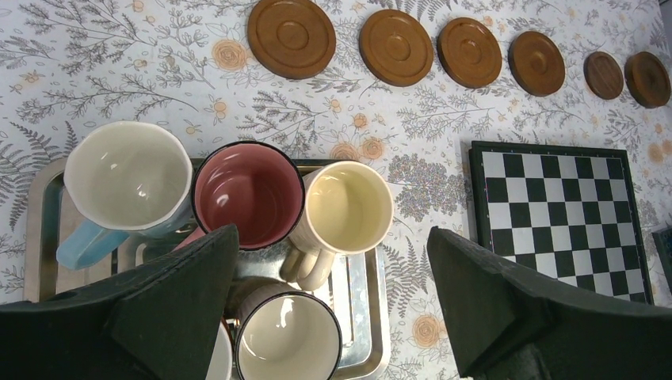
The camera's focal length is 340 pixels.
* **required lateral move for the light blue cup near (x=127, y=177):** Left.
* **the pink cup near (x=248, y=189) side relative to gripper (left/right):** Left.
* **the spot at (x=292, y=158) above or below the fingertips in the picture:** Above.
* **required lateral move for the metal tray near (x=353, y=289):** Right.
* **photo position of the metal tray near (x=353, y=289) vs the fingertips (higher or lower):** Lower.
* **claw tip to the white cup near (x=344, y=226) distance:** 0.255 m.
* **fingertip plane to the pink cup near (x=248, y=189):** 0.163 m.
